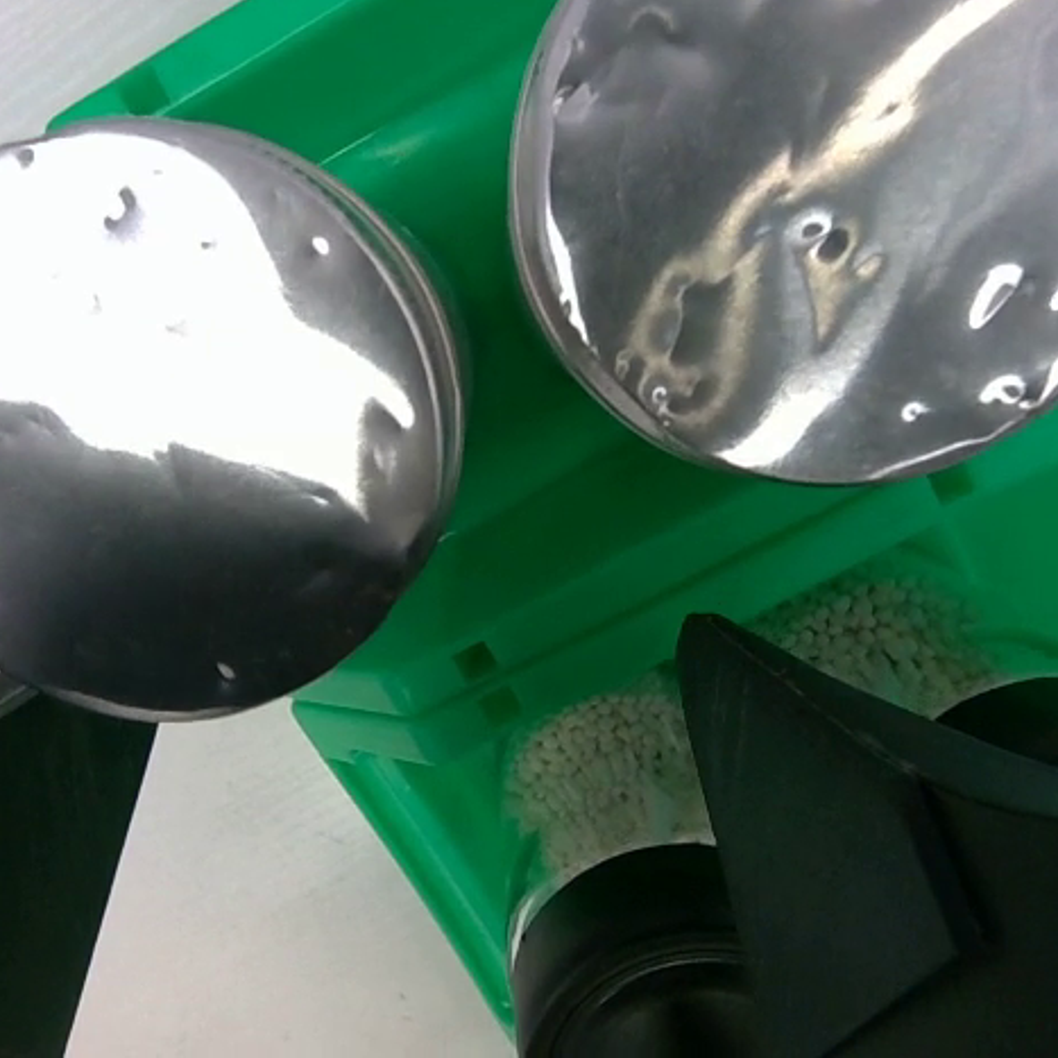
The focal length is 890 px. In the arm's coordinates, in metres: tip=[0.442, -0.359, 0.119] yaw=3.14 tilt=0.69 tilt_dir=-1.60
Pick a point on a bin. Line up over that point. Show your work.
Bin: at (399, 721)
Spot straight below the gripper: (424, 595)
Error right in the picture ≈ -0.004 m
Error up in the picture ≈ -0.023 m
Picture right, in the arm's axes = (cos(yaw), sin(yaw)) = (cos(3.14), sin(3.14)) = (-1.000, 0.002)
Picture up, in the arm's axes = (-sin(yaw), cos(yaw)) = (-0.002, -1.000)
Move = error right × picture right + error up × picture up = -0.004 × (-1.000, 0.002) + (-0.023) × (-0.002, -1.000) = (0.004, 0.023) m
Target = tip + move = (0.442, -0.359) + (0.004, 0.023) = (0.446, -0.336) m
Distance to move = √(0.004² + 0.023²) = 0.023 m
Lined up before moving (within 0.02 m)? 0.023 ≥ 0.02, so no
